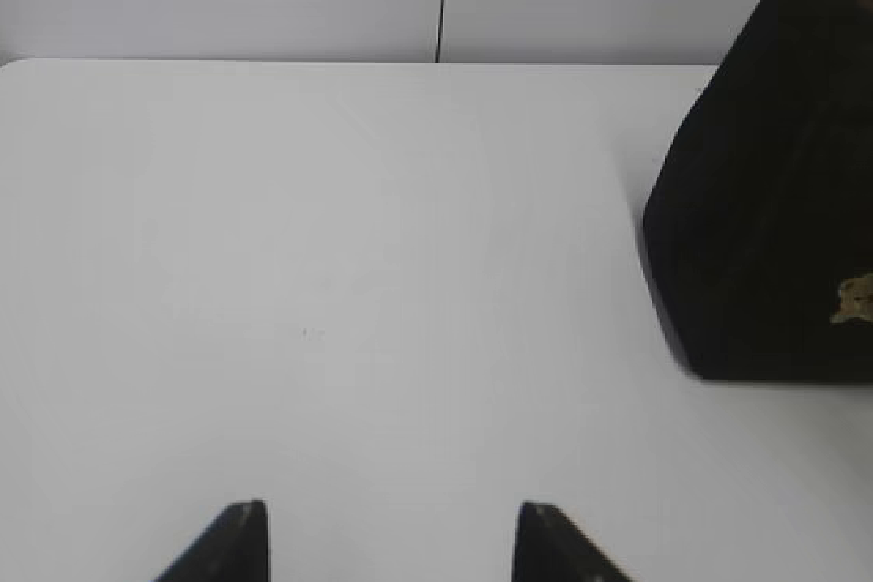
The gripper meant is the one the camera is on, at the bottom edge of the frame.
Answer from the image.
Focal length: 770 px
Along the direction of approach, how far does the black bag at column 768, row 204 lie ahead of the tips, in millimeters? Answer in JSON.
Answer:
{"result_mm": 274}
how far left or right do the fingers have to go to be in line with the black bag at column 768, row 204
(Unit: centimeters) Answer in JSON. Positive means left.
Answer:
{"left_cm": -18.3}
